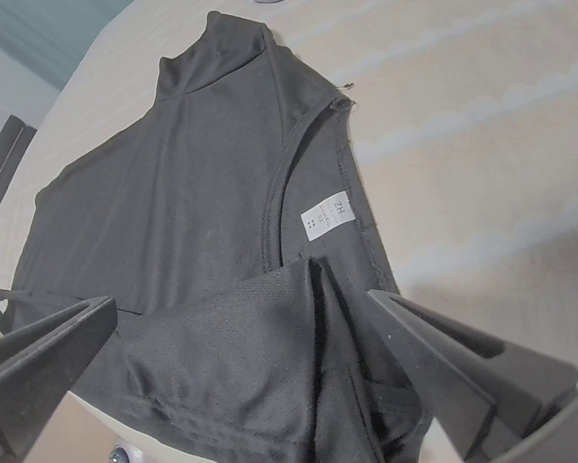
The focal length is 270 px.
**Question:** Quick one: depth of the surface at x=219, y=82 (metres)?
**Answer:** About 0.253 m.

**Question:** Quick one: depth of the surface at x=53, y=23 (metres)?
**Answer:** About 1.127 m.

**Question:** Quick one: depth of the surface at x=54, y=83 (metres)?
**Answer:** About 1.715 m.

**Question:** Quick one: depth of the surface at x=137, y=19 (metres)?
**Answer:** About 0.632 m.

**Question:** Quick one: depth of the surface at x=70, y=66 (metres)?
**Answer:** About 1.552 m.

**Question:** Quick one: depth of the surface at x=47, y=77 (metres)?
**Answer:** About 1.617 m.

